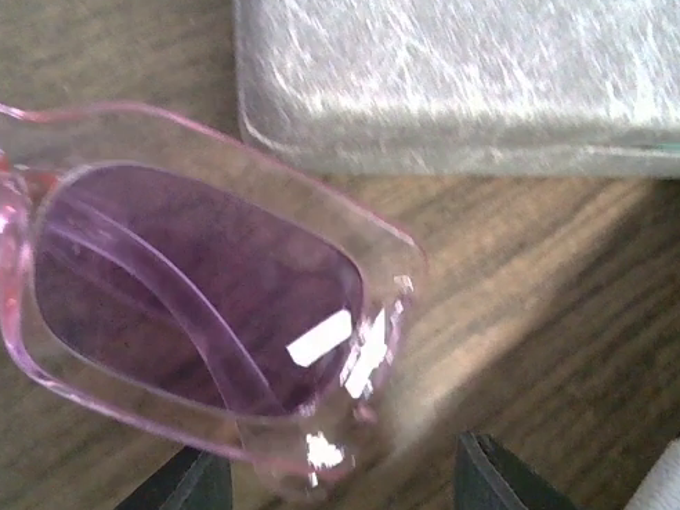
the spot at pixel (196, 68) z-depth (m): 0.110
line length the spot at pixel (231, 354) to the spot at pixel (289, 277) (m): 0.019
measured depth of the spot at pixel (176, 427) (m): 0.100
front-most of the spot at pixel (115, 163), the spot at pixel (483, 198): spot at pixel (115, 163)
the spot at pixel (231, 354) depth (m): 0.103
viewer distance to the spot at pixel (289, 277) (m): 0.108
